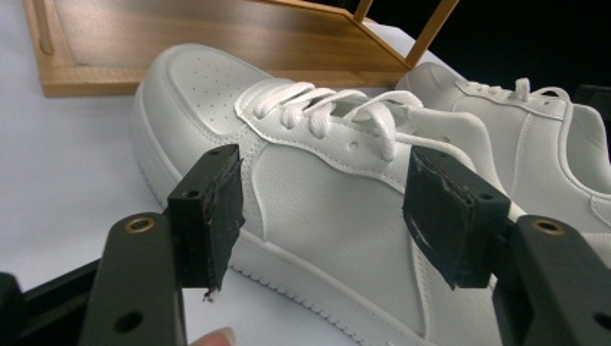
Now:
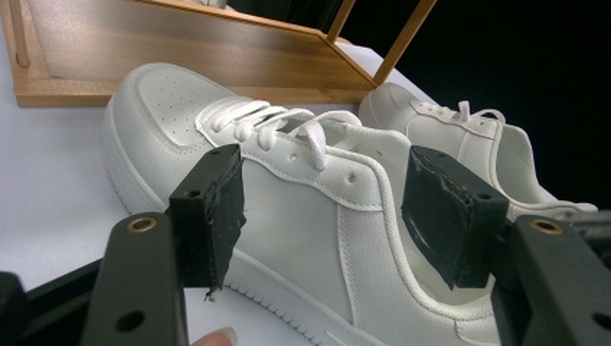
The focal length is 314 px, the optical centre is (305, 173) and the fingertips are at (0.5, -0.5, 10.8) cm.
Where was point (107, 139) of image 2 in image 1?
[137, 129]
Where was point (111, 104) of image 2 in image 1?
[141, 90]
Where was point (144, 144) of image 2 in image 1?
[179, 134]
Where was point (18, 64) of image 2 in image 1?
[41, 51]
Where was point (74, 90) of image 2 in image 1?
[100, 77]
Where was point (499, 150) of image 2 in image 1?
[569, 133]
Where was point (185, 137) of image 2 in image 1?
[224, 125]
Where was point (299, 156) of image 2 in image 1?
[360, 144]
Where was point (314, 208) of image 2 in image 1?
[377, 201]
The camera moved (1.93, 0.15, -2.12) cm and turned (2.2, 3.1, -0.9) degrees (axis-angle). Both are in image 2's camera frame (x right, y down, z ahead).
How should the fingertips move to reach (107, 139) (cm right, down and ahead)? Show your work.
In image 1: (137, 129)
Lens distortion: small, but the point shifts too little to triangulate reliably
Depth by eye ≈ 18.2 cm
Right of the camera = (x − centre x) × depth ÷ focal length = (107 − 305) × 18.2 ÷ 314 = -11.5 cm
Down from the camera = (y − centre y) × depth ÷ focal length = (139 − 173) × 18.2 ÷ 314 = -2.0 cm
Offset = (right, down, depth) − fingertips = (-11.5, -2.0, 18.2) − (0.5, -0.5, 10.8) = (-12.0, -1.5, 7.4) cm
Between the fingers? no
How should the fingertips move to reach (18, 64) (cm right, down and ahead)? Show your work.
In image 1: (41, 51)
Lens distortion: small
Corrected for the turn = (41, 51) rotated by (-2.2, -3.1, 0.9) degrees = (17, 55)
Shift in y = 55 − 64 = -9 px, too small to triangulate
Depth by eye ≈ 22.6 cm
Right of the camera ≈ -20.9 cm
Down from the camera ≈ -7.9 cm
Offset = (right, down, depth) − fingertips = (-20.9, -7.9, 22.6) − (0.5, -0.5, 10.8) = (-21.4, -7.4, 11.8) cm
Between the fingers? no
